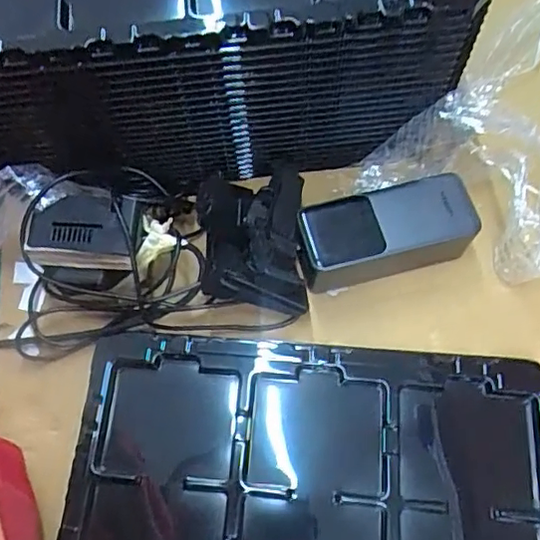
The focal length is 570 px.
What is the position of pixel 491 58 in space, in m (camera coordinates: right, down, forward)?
(0.205, -0.195, 0.534)

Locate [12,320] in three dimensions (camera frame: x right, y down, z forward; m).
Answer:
(-0.207, 0.040, 0.456)

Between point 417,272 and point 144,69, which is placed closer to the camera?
point 144,69

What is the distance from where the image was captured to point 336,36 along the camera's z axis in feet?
1.16

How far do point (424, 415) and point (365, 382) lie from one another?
0.05 m

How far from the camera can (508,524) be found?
376 mm

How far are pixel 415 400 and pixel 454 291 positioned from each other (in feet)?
0.30

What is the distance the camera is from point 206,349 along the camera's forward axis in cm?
43.0

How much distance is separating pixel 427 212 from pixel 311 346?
13.1 cm

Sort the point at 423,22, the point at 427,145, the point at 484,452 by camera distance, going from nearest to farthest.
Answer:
the point at 423,22, the point at 484,452, the point at 427,145

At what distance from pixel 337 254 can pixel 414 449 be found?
0.482 ft

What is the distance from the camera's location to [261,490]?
1.291ft

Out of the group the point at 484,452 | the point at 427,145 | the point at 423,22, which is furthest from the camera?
the point at 427,145

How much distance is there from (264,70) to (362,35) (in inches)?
2.60

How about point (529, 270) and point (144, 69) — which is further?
point (529, 270)

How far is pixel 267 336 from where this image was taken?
442 millimetres

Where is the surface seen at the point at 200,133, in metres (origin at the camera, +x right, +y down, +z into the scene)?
(-0.052, -0.103, 0.431)

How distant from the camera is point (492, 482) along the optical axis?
0.39 meters

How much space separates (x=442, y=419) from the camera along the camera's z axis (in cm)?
40.6

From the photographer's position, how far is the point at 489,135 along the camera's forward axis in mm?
419

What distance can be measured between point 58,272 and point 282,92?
0.21 metres

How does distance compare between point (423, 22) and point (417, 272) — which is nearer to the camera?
point (423, 22)

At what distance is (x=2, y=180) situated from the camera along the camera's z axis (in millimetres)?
405
